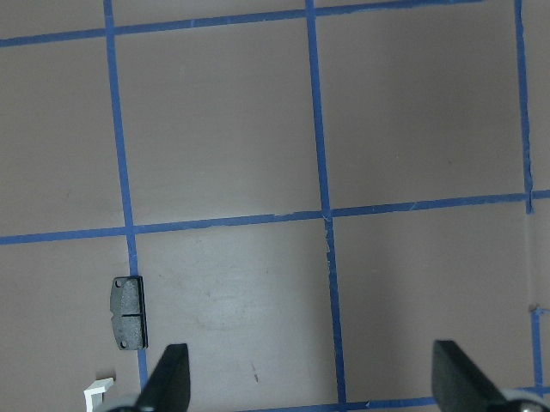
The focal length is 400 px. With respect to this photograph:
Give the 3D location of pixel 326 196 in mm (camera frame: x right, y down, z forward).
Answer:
(60, -13, 478)

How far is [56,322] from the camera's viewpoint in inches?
19.21

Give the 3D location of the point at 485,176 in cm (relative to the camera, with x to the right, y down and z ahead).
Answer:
(24.9, -3.7, 47.5)

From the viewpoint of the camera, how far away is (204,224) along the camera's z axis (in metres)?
0.481

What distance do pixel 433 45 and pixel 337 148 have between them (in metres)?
0.165

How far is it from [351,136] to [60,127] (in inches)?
13.76

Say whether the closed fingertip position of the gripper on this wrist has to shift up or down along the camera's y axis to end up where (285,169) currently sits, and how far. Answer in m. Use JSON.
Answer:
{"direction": "up", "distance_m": 0.103}

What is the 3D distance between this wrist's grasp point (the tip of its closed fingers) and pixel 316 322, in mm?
336

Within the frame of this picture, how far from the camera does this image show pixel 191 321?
0.486 m

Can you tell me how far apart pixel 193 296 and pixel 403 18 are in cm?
41.5

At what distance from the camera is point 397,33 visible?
469 millimetres

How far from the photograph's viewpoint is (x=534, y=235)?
1.566ft

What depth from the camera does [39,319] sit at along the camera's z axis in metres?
0.488

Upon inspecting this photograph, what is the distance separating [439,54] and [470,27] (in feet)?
0.158

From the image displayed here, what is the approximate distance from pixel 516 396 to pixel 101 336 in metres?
0.513

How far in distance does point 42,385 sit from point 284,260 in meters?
0.338

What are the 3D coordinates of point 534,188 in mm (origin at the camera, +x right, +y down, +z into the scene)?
(307, -23, 475)

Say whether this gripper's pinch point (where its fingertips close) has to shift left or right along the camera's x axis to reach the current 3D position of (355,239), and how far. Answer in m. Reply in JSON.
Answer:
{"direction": "right", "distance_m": 0.082}

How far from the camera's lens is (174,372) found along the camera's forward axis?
0.413 ft

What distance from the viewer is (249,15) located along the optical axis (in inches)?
18.53

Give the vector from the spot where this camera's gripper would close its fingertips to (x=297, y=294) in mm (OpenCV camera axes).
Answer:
(12, 49, 323)

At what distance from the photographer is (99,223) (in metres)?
0.483
